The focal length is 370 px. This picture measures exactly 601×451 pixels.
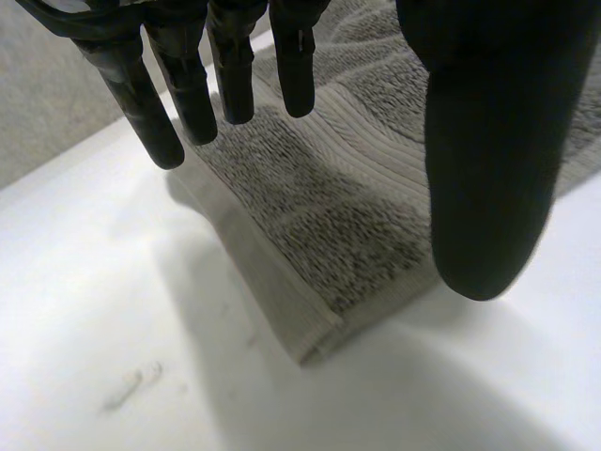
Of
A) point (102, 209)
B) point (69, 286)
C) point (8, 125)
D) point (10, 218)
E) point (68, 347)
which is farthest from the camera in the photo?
point (8, 125)

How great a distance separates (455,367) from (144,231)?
0.658 ft

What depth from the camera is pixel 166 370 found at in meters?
0.140

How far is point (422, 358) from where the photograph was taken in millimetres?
115

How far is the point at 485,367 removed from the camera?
0.360 feet

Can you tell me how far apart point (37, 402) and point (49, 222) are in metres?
0.232

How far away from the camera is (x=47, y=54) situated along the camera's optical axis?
53.3cm

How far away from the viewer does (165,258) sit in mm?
202

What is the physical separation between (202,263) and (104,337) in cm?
5.6

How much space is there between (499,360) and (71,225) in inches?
12.71

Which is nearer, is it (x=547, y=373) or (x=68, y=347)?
(x=547, y=373)

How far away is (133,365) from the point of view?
14.9 cm

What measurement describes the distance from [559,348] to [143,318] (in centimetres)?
16.3

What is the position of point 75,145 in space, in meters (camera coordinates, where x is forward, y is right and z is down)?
(0.589, -0.363, -0.134)

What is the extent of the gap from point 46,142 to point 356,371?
64.1 centimetres

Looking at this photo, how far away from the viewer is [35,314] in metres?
0.217

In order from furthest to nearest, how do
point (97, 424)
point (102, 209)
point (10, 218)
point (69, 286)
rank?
point (10, 218) → point (102, 209) → point (69, 286) → point (97, 424)

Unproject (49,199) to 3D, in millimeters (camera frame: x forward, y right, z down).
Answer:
(398, -274, -32)

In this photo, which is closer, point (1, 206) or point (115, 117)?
point (1, 206)

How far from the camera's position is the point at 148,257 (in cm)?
21.0

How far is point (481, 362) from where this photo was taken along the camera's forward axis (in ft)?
0.364

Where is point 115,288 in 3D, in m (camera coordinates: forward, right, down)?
(0.200, -0.101, 0.033)
